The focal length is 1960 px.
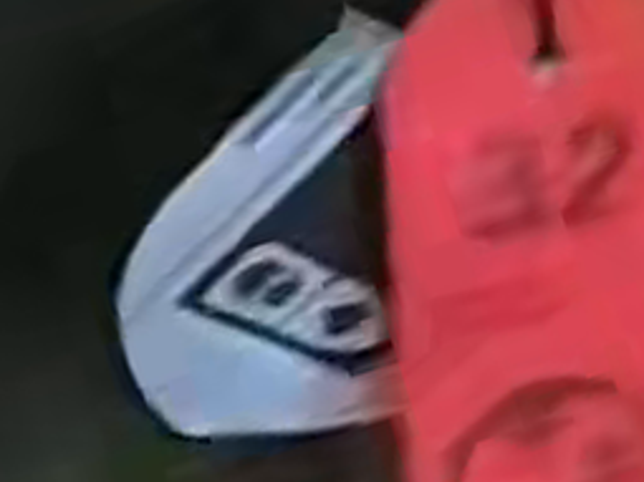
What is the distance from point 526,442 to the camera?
201 mm

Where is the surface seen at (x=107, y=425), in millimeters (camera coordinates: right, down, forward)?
(-48, 41, 439)

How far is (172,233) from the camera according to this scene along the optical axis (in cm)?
19.1

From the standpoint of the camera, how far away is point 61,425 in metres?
0.432

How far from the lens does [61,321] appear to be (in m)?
0.401

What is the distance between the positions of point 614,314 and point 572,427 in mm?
13

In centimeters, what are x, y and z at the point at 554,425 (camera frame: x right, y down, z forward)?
(2.4, 1.9, 20.1)

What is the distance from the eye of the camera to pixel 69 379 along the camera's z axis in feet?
1.381

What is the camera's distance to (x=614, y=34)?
18.2 cm

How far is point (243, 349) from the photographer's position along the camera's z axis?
20.7cm

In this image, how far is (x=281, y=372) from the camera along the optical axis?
210mm

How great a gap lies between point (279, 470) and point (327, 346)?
0.260 meters

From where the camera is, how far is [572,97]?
18.4 cm

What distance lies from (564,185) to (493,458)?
0.031 metres

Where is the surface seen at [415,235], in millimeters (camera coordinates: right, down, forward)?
(9, 0, 190)

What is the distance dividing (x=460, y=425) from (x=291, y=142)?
36 millimetres
